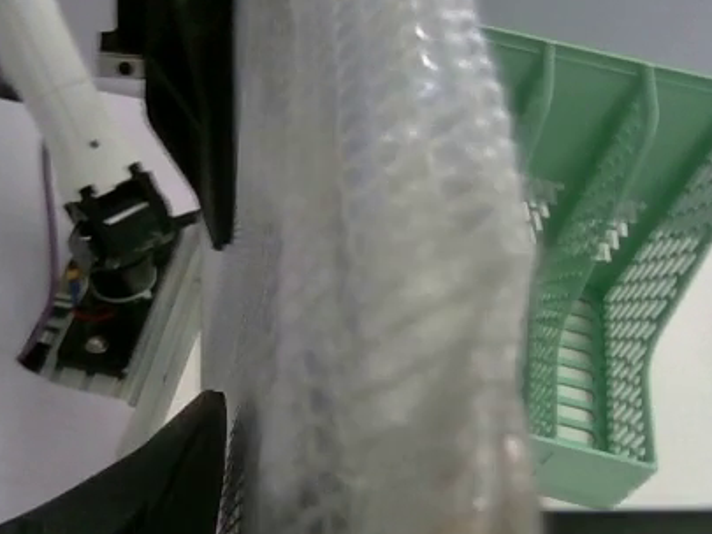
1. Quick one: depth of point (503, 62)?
59.9 centimeters.
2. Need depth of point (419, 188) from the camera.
7.8 centimeters.
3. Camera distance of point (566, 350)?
72.3 centimeters.
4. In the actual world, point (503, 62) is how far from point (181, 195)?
37.6 centimeters.
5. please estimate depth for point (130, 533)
7.2 centimeters.
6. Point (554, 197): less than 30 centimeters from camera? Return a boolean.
False
